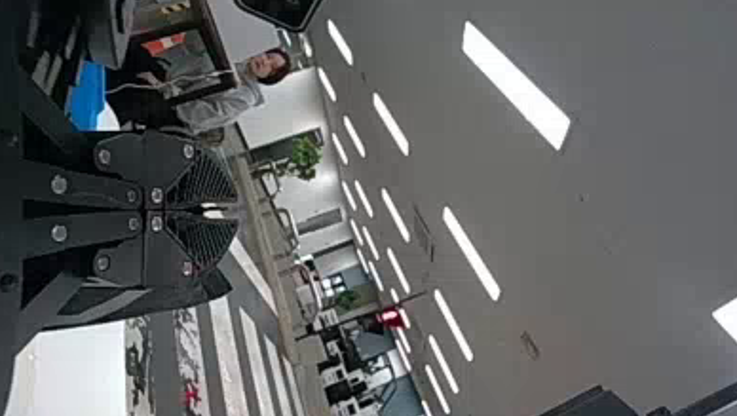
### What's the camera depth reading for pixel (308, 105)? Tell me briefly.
Close to 7.5 meters.

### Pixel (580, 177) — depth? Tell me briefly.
Roughly 2.6 meters from the viewpoint.

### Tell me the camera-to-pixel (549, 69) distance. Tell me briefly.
The depth is 2.6 meters.

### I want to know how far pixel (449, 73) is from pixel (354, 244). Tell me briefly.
Roughly 4.7 meters.

